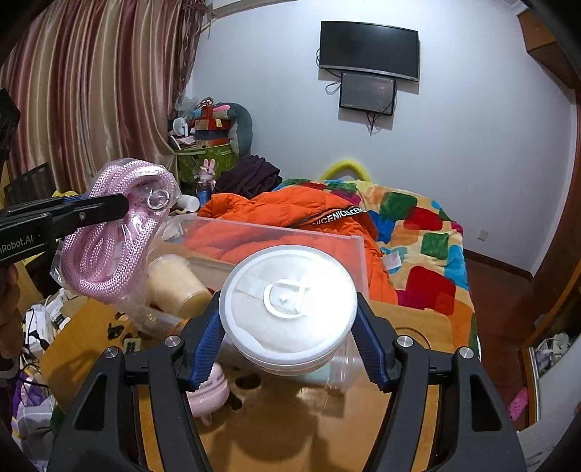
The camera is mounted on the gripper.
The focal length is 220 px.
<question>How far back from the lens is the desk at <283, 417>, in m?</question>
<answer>0.160 metres</answer>
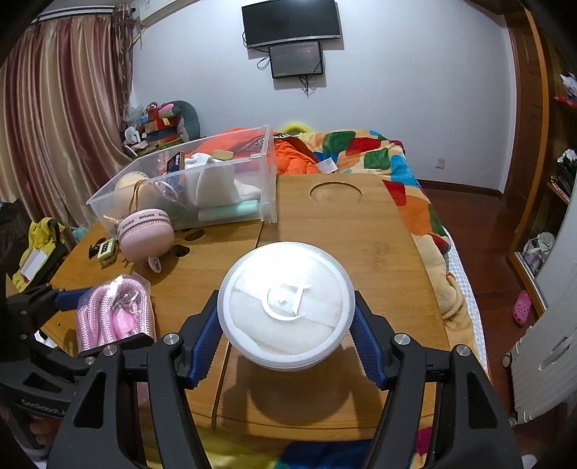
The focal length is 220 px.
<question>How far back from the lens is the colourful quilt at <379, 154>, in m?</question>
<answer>0.684 metres</answer>
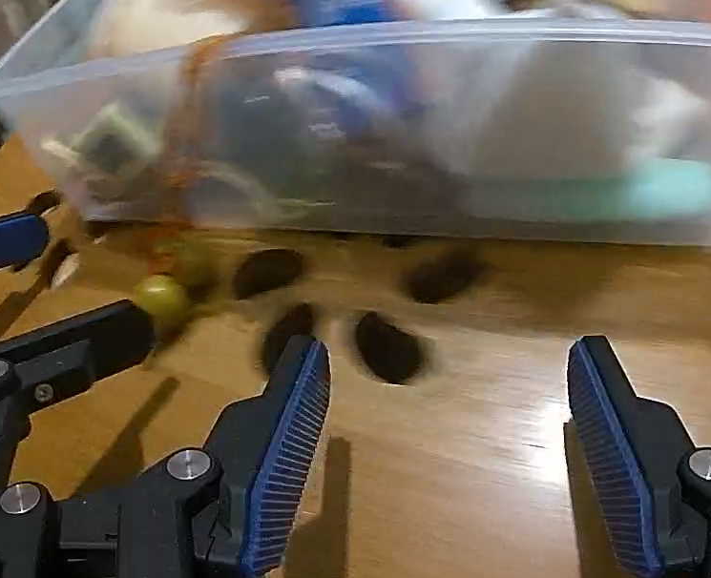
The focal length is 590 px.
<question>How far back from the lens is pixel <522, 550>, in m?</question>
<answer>0.121 metres</answer>
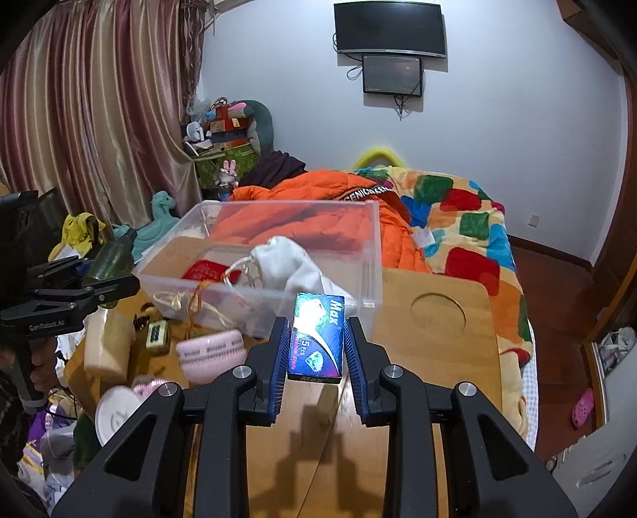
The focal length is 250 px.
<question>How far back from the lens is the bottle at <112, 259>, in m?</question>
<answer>0.168 metres</answer>
